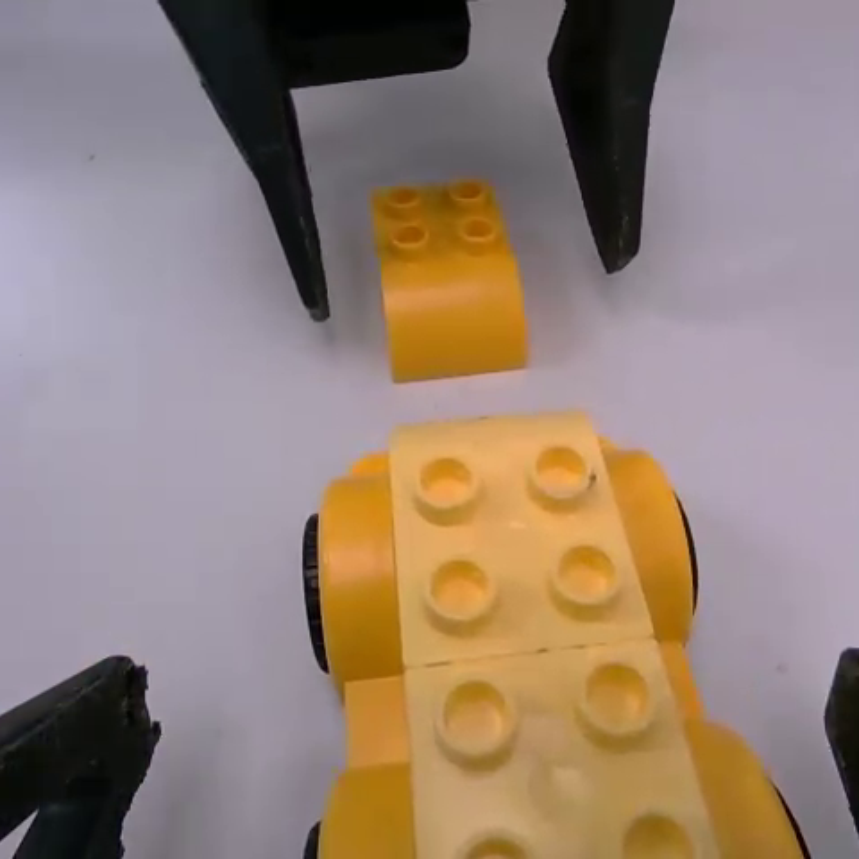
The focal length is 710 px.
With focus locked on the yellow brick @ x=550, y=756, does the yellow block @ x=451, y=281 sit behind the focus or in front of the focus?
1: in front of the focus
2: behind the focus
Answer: 2: behind the focus
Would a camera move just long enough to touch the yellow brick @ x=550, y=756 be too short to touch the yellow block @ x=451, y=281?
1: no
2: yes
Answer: 2: yes
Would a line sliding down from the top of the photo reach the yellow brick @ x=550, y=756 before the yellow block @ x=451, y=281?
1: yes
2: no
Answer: 2: no
